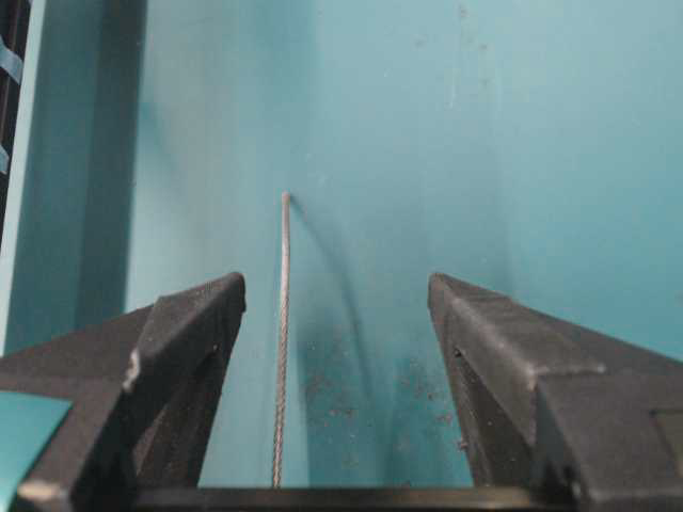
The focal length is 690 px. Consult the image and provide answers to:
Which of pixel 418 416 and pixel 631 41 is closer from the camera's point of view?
pixel 418 416

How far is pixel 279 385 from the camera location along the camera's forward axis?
7.29 inches

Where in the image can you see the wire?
(283,341)

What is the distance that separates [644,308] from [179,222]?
132 mm

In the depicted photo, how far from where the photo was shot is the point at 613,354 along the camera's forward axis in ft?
0.295

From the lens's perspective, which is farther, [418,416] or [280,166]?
[280,166]

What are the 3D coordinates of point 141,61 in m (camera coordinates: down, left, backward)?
(-0.064, 0.061, -0.217)

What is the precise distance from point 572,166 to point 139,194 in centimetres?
12.7

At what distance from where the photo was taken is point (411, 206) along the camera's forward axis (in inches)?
7.86

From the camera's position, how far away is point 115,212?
0.665 ft

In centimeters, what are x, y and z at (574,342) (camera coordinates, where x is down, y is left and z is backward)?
(1.1, -3.2, -9.5)

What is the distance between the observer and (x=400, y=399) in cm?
18.5

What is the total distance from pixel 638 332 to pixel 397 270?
0.219ft

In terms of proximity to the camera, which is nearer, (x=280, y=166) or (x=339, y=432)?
(x=339, y=432)

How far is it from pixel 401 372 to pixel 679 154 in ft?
0.337

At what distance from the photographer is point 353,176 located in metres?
0.203

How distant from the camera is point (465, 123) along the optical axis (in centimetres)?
20.6

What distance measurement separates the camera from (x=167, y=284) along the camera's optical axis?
0.643 ft
